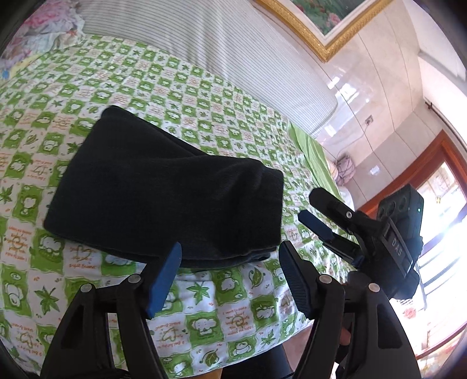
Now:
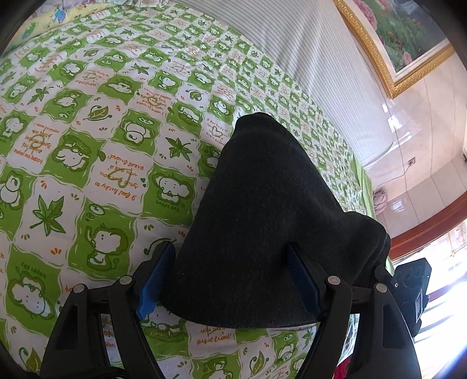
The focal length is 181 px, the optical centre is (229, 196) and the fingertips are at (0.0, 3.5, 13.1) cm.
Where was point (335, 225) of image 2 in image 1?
[160, 167]
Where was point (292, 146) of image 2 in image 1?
[127, 120]
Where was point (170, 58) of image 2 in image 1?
[79, 87]
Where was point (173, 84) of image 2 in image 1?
[78, 107]
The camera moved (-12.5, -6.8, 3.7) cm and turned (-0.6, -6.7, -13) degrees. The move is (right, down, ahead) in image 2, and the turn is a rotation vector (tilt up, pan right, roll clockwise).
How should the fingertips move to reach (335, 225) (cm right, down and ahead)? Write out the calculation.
In image 1: (160, 167)
Lens distortion: too large to triangulate
Depth ~ 13.1 cm
Right of the camera ~ 8.9 cm
Down from the camera ~ 2.4 cm
From the fingertips = (right, down, depth) - fingertips = (8.9, 2.4, 13.1) - (0.0, 3.5, 13.1) = (8.9, -1.1, 0.0) cm
Between the fingers? no
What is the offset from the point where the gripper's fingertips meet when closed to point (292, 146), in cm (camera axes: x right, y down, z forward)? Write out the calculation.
In image 1: (127, 120)
Lens distortion: too large to triangulate
Depth ~ 13.2 cm
Right of the camera ~ 5.0 cm
Down from the camera ~ -3.9 cm
From the fingertips = (right, down, depth) - fingertips = (5.0, -3.9, 13.2) - (0.0, 3.5, 13.1) = (5.0, -7.4, 0.1) cm
Between the fingers? no
